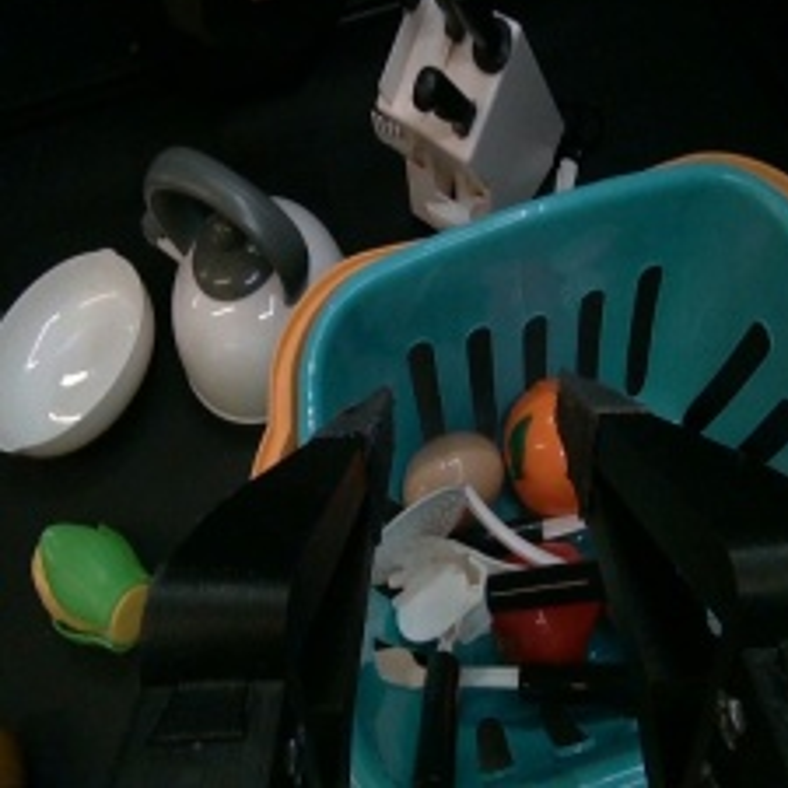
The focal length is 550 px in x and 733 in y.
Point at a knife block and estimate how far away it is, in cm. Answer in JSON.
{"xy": [478, 96], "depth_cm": 32.0}
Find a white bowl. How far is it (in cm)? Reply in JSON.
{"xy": [71, 348], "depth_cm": 38.4}
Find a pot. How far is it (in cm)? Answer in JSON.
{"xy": [239, 288], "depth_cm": 32.3}
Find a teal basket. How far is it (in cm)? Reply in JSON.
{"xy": [702, 348], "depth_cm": 29.1}
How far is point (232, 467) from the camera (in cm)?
35.2
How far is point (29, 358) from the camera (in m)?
0.379
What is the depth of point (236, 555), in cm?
7.7
